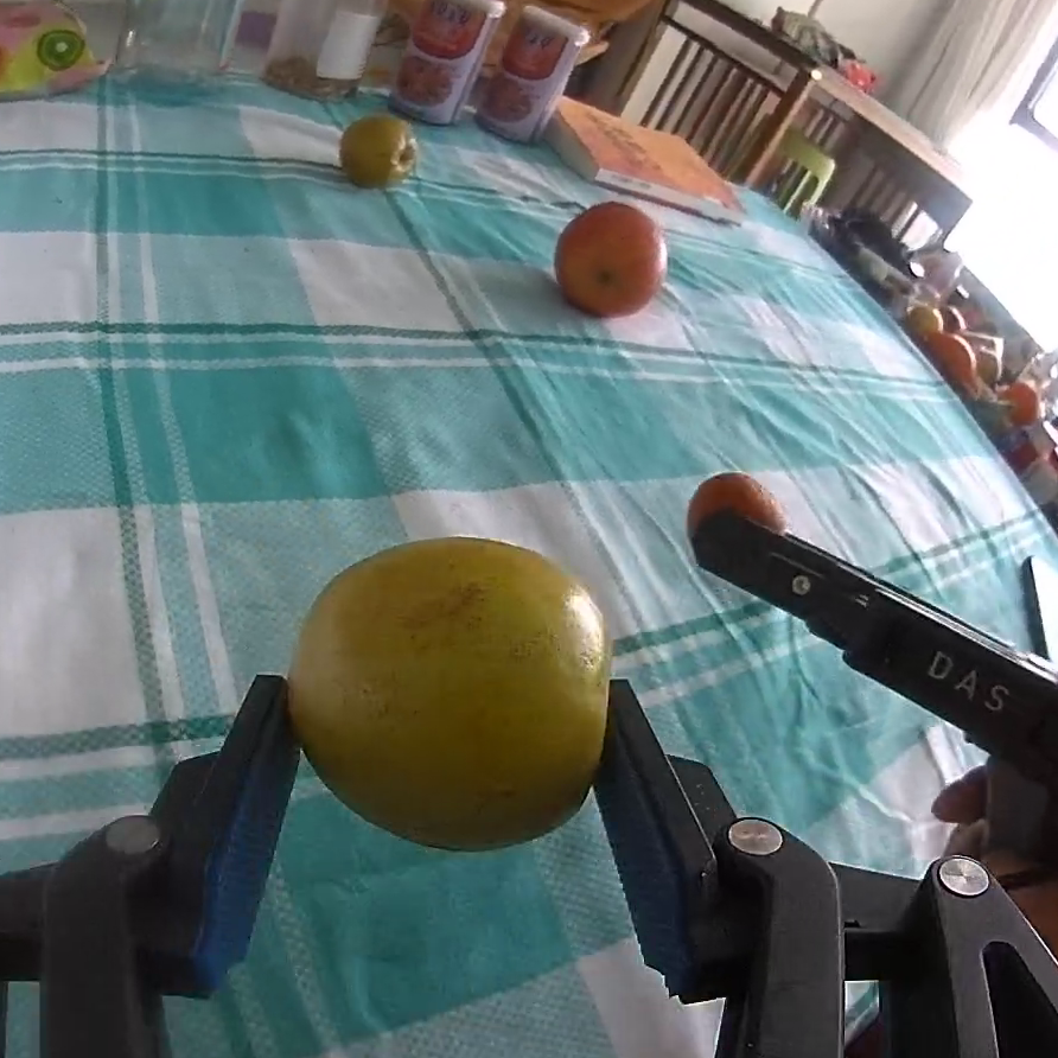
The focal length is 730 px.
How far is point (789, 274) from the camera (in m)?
0.641
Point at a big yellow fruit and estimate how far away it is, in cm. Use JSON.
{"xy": [448, 694], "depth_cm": 9.3}
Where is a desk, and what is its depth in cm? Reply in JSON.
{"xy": [257, 432], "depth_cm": 26.9}
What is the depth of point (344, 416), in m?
0.288
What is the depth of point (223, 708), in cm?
19.9
